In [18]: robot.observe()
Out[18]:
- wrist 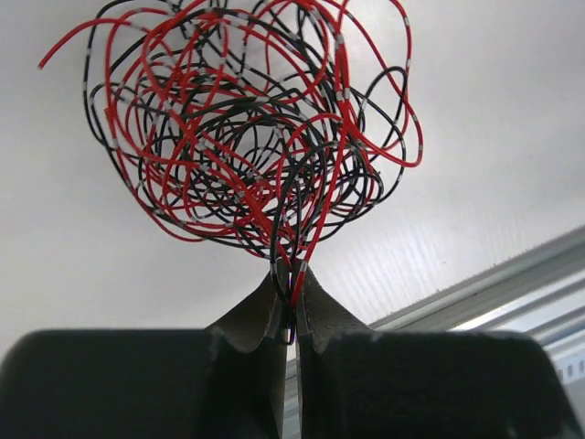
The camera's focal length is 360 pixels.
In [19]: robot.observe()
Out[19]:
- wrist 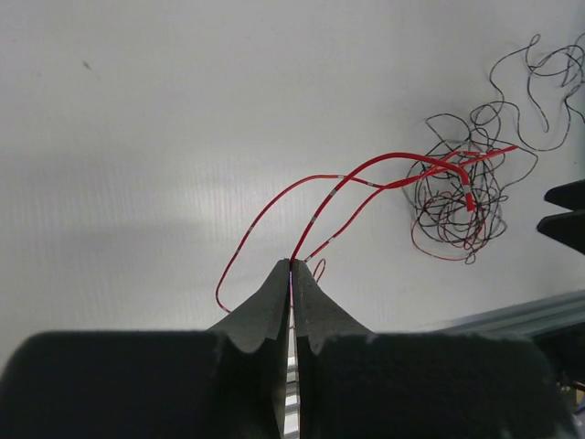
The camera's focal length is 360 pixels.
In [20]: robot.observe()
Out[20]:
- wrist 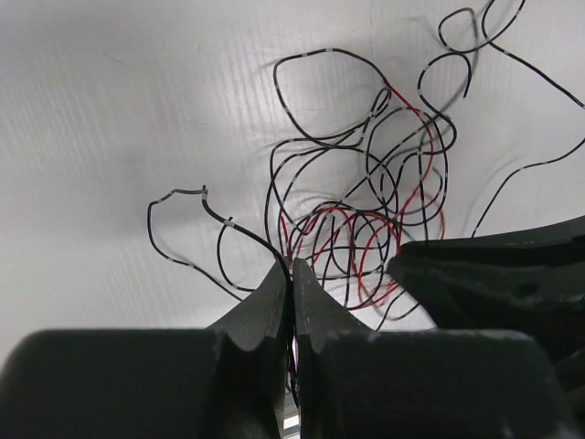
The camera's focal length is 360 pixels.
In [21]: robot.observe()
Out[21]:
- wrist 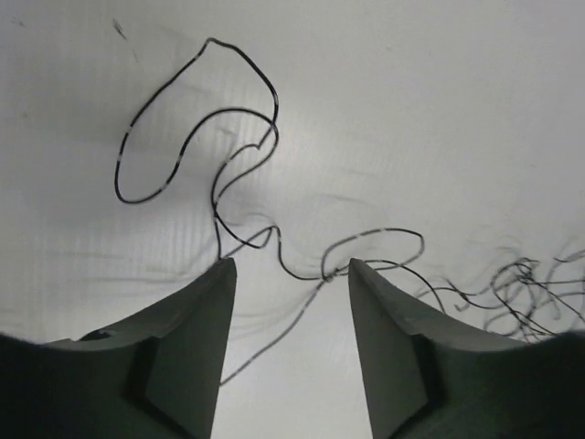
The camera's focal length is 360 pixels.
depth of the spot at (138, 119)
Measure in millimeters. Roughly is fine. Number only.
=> 159
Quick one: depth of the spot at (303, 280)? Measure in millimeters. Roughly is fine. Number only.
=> 226
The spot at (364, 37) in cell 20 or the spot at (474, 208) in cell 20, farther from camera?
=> spot at (474, 208) in cell 20
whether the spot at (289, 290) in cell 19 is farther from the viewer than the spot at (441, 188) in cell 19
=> no
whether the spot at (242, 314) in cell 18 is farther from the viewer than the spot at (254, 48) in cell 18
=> no
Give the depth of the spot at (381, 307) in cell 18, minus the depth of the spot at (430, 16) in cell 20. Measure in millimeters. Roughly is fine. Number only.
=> 77
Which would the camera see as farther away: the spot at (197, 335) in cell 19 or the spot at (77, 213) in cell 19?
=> spot at (77, 213) in cell 19
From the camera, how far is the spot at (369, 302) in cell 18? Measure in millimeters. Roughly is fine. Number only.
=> 260
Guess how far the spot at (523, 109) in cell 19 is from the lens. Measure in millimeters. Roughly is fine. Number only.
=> 434
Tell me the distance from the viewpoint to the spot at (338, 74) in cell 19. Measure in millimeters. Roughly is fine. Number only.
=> 350
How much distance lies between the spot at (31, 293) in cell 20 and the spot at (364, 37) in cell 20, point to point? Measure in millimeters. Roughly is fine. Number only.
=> 219
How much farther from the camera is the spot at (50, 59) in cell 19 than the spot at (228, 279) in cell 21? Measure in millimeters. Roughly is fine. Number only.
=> 139
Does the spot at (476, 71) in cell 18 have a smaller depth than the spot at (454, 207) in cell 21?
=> yes
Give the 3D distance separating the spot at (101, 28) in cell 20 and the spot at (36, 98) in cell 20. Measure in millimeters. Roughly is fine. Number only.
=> 42
